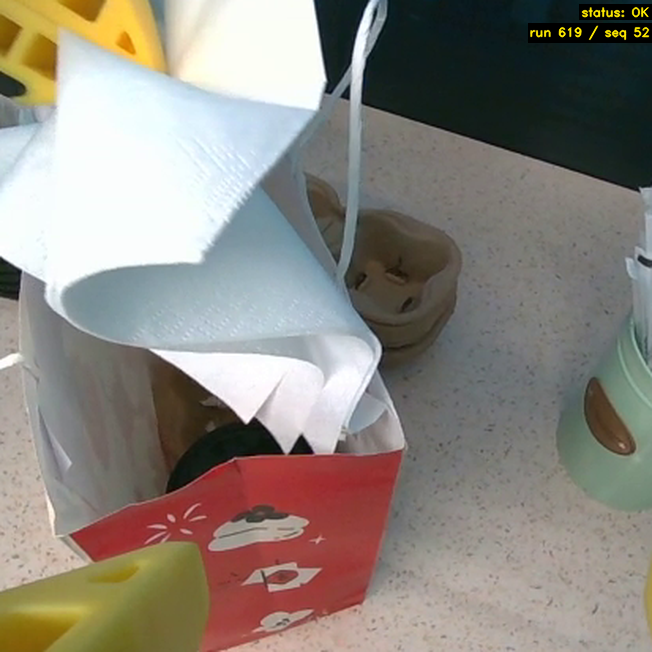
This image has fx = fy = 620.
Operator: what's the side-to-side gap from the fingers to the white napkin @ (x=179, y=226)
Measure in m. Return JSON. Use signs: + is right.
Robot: {"right_m": -0.047}
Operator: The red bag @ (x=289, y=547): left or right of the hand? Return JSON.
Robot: {"value": "left"}
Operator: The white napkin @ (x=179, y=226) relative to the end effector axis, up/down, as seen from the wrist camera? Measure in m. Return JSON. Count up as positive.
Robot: {"up_m": 0.040}
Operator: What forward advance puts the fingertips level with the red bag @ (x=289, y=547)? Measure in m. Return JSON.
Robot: {"value_m": 0.134}
